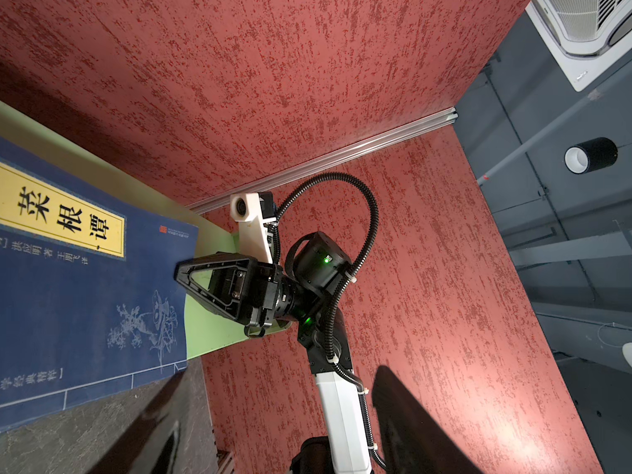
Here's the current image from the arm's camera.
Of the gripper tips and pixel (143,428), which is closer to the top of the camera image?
The gripper tips.

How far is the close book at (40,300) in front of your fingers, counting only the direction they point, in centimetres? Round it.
Roughly 6 cm.

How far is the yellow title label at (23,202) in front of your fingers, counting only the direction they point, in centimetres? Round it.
Roughly 8 cm.

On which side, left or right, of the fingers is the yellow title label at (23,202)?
Left.

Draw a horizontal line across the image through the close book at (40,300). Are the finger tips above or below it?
Below.

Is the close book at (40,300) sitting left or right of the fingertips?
Left.

